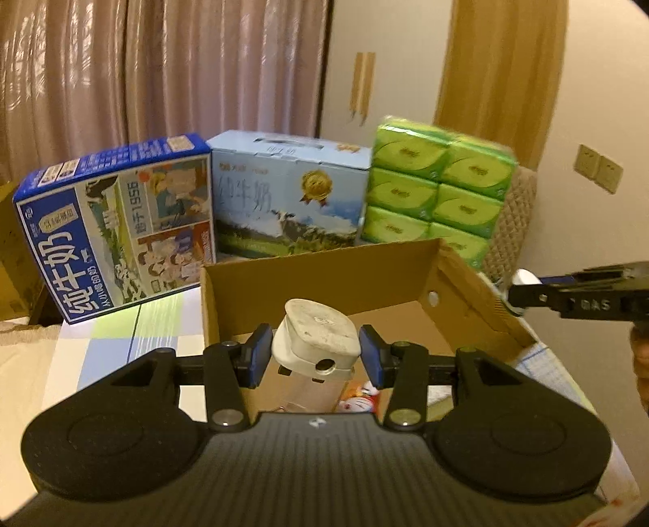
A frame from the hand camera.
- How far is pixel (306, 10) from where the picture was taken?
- Pixel (306, 10) sits about 1003 mm away.
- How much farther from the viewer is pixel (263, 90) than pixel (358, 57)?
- That's about 293 mm.
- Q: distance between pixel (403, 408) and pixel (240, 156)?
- Approximately 432 mm.
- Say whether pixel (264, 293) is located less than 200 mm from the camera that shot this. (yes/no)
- no
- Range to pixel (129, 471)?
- 36 mm.
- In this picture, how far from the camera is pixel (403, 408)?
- I'd say 65 mm.
